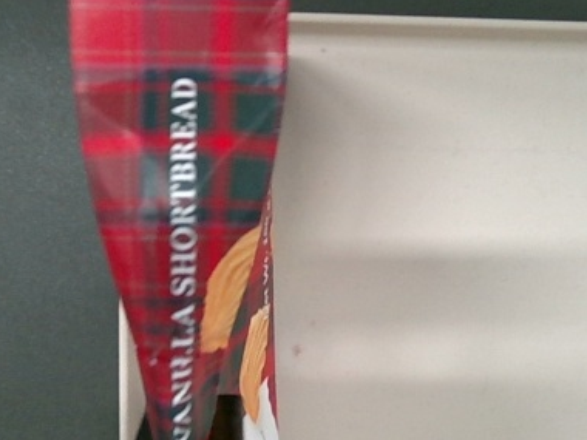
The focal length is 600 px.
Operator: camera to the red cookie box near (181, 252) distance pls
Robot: Along the camera's viewing axis, the red cookie box near (181, 252) is 4.2 in out.
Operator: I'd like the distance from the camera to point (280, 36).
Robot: Point (280, 36) is at a depth of 4.1 in.
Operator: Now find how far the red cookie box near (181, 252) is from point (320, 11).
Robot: The vector from point (320, 11) to the red cookie box near (181, 252) has a length of 6.6 in.
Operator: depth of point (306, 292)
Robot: Seen from the camera, point (306, 292) lies at a depth of 9.7 in.
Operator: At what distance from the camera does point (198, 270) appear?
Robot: Point (198, 270) is at a depth of 4.2 in.
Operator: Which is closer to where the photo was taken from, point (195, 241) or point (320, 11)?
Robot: Looking at point (195, 241) and point (320, 11), what sits nearer the lens is point (195, 241).
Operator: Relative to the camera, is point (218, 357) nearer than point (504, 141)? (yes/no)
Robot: yes
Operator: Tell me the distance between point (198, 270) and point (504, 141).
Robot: Measured point to point, point (198, 270) and point (504, 141) are 7.3 in apart.
